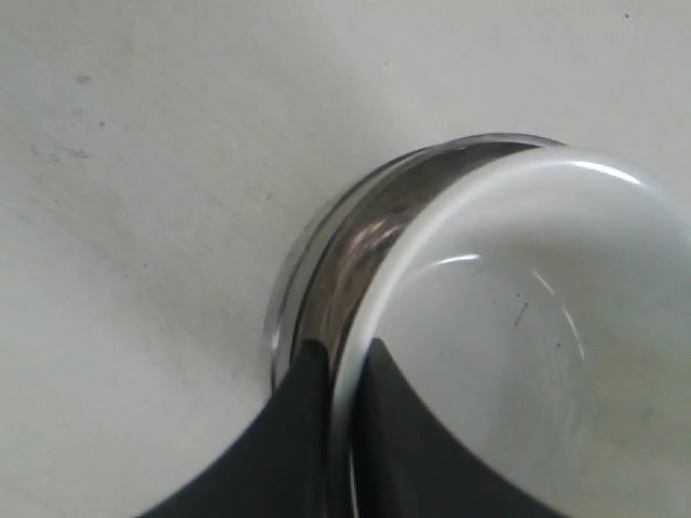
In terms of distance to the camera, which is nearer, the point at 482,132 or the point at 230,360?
the point at 230,360

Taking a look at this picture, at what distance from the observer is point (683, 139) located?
0.293 m

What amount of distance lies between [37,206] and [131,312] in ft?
0.156

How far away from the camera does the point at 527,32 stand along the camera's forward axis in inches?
10.30

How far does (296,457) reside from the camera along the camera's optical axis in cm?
7.2

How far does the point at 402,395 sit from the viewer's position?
3.58 inches

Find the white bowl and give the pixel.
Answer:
(506, 345)

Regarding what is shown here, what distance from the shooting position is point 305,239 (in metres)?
0.211

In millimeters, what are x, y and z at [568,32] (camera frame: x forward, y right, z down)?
(270, 113, -103)

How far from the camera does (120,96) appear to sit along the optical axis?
194 mm

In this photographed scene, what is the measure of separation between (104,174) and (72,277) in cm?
3.8

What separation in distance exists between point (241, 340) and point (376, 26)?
0.145m

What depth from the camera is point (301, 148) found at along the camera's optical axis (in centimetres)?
21.7

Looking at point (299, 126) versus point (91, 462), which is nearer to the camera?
point (91, 462)

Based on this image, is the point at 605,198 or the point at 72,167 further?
the point at 72,167

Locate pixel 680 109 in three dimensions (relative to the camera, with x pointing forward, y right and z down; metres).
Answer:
(0.294, 0.184, -0.070)

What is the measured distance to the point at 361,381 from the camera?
97mm

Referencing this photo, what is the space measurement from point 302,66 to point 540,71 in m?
0.122
